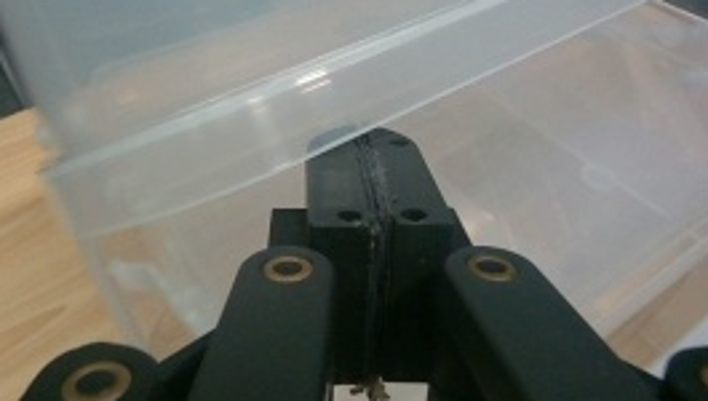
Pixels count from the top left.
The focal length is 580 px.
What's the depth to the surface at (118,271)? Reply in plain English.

The surface at (118,271) has a depth from the camera of 329 millimeters.

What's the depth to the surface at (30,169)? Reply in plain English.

The surface at (30,169) has a depth from the camera of 384 millimeters.

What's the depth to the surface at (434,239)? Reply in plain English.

The surface at (434,239) has a depth from the camera of 84 millimeters.

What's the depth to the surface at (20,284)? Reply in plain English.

The surface at (20,284) has a depth from the camera of 322 millimeters.

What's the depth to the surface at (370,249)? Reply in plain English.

The surface at (370,249) has a depth from the camera of 85 millimeters.

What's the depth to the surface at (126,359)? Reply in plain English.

The surface at (126,359) has a depth from the camera of 60 millimeters.

